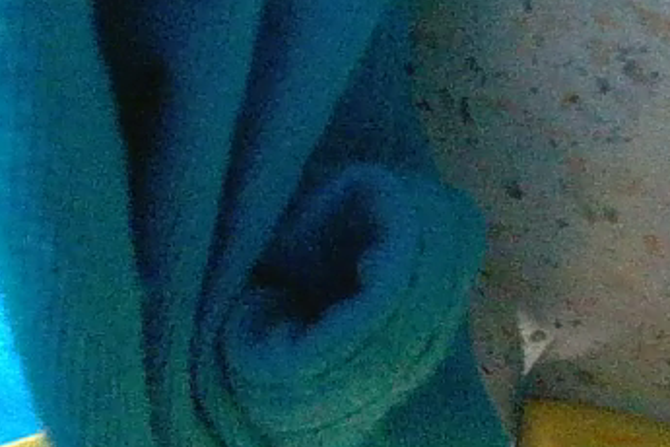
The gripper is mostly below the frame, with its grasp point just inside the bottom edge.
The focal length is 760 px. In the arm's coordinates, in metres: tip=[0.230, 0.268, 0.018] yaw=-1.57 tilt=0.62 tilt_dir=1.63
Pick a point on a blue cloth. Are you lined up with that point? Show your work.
Blue cloth: pixel (239, 214)
Spot straight below the gripper: (359, 432)
Offset right in the image ≈ 0.000 m
Offset up in the image ≈ 0.040 m
Image right, in the arm's axes = (cos(yaw), sin(yaw)) = (cos(-1.57), sin(-1.57)) = (0.001, -1.000)
Image up, in the arm's axes = (-sin(yaw), cos(yaw)) = (1.000, 0.001)
Move = offset right × image right + offset up × image up = 0.000 × (0.001, -1.000) + 0.040 × (1.000, 0.001) = (0.040, 0.000) m
New position = tip + move = (0.230, 0.268) + (0.040, 0.000) = (0.270, 0.268) m
Distance to move = √(0.040² + 0.000²) = 0.040 m
Lined up (within 0.02 m)? 0.040 ≥ 0.02, so no
